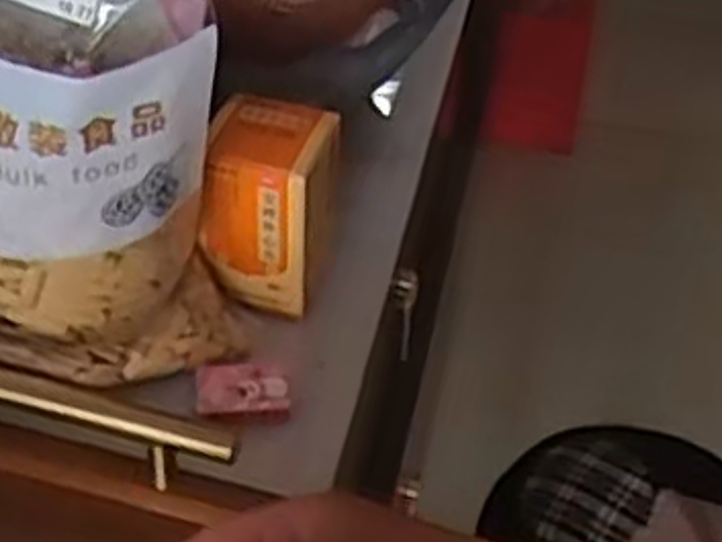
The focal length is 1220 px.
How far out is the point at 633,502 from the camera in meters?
0.505

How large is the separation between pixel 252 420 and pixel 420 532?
5.39 inches

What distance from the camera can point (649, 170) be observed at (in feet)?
4.847

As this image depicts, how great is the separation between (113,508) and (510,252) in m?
0.951

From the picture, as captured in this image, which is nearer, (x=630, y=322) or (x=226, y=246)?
(x=226, y=246)

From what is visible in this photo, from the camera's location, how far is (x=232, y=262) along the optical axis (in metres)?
0.497

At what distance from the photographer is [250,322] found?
1.620 ft

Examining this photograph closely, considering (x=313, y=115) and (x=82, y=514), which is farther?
(x=313, y=115)

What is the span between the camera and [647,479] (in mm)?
506

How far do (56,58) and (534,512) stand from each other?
267 mm

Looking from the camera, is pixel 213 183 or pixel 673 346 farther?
pixel 673 346

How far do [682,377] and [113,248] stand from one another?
122.9 cm

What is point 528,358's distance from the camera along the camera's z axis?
4.777 feet

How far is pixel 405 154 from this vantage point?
0.630m

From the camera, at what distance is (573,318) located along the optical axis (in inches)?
56.24

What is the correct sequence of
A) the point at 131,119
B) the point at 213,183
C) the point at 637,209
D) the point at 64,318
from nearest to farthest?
the point at 131,119, the point at 64,318, the point at 213,183, the point at 637,209

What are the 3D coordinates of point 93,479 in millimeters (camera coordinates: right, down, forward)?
(-94, 73, 428)

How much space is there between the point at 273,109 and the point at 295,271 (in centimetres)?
6.6

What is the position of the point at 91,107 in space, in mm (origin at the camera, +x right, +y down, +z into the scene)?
(-84, -51, 371)

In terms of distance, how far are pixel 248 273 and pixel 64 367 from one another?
0.087 m

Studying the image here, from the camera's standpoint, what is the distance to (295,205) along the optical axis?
471 millimetres

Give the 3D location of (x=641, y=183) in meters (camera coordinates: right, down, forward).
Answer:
(0.324, -0.104, 1.451)

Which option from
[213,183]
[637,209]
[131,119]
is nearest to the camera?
[131,119]
